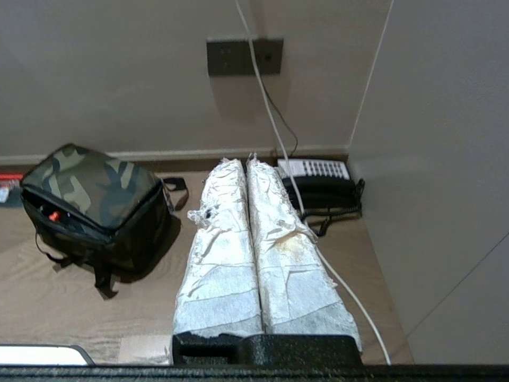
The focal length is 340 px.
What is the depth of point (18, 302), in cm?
80.1
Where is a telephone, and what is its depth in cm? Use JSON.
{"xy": [322, 181], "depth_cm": 91.3}
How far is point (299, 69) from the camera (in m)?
0.82
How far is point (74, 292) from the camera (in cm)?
81.1
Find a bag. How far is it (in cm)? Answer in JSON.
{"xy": [94, 198], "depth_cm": 77.2}
